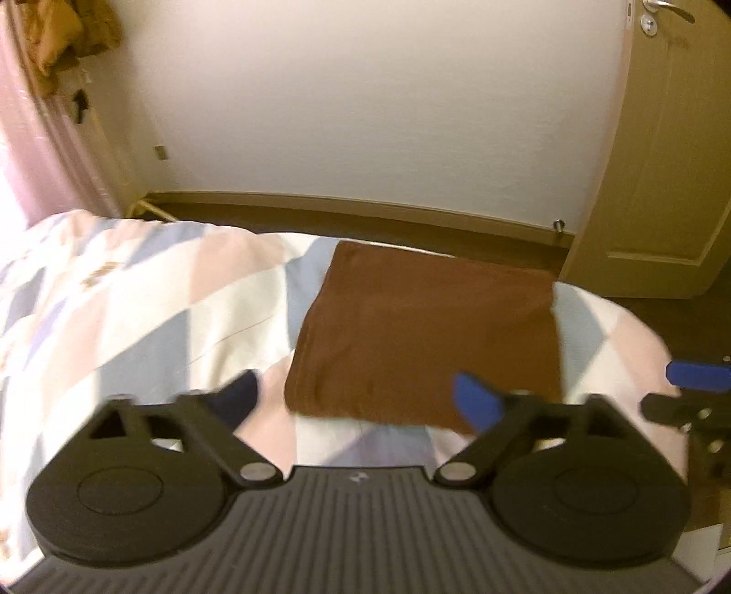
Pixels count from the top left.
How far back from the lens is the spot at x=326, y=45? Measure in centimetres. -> 94.6cm
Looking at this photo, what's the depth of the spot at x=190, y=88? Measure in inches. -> 45.8in
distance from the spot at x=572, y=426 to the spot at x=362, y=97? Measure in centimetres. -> 124.5cm
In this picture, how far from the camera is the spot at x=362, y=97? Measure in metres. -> 1.081m
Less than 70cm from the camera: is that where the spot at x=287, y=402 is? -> yes
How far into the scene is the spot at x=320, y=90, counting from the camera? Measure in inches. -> 43.2in
